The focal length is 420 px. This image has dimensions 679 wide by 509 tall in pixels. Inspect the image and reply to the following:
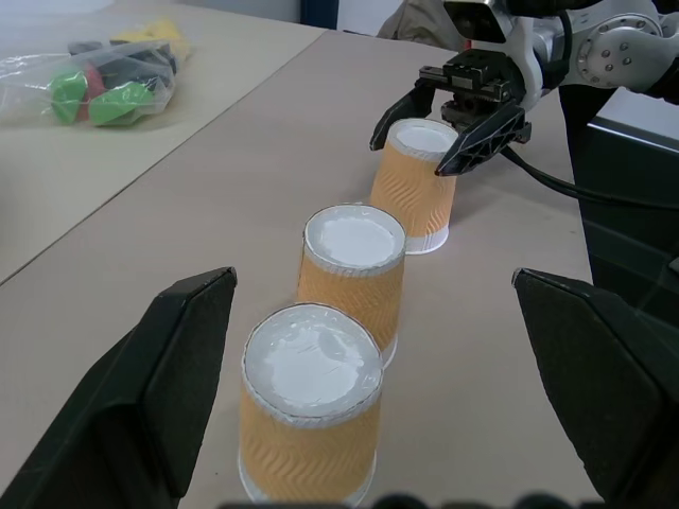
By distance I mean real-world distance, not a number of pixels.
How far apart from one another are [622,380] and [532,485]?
170 millimetres

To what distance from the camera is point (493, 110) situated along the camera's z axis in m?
0.310

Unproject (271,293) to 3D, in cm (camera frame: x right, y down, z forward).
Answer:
(-4.6, 2.5, 27.8)

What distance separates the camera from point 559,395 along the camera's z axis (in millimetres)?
83

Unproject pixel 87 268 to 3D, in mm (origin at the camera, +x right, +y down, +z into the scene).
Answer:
(-172, 9, 281)

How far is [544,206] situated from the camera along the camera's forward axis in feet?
1.246

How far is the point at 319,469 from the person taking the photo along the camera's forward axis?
149 millimetres

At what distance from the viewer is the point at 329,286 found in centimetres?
19.5

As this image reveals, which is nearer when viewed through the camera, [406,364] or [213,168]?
[406,364]

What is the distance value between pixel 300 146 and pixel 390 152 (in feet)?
0.535

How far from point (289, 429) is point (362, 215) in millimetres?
116

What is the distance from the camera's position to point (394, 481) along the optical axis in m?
0.197

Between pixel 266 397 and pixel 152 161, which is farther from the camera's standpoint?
pixel 152 161

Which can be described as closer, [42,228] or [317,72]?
[42,228]

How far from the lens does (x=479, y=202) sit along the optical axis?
1.235 feet

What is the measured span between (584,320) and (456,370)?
18.1 centimetres

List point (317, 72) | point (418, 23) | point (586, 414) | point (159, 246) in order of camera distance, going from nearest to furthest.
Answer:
point (586, 414) → point (159, 246) → point (317, 72) → point (418, 23)

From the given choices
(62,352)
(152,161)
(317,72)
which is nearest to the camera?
(62,352)

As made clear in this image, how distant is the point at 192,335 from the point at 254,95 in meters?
0.483

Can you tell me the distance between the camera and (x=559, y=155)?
45.0 centimetres

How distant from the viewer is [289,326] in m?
0.158

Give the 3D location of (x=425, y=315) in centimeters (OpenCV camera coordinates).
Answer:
(5.6, 3.9, 27.5)

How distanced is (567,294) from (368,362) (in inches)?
3.28
